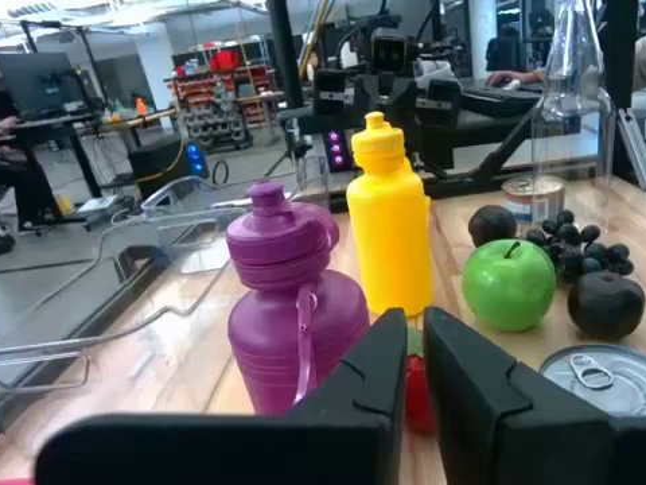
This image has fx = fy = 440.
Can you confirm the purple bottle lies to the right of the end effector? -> no
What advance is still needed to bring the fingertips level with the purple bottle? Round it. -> 8 centimeters
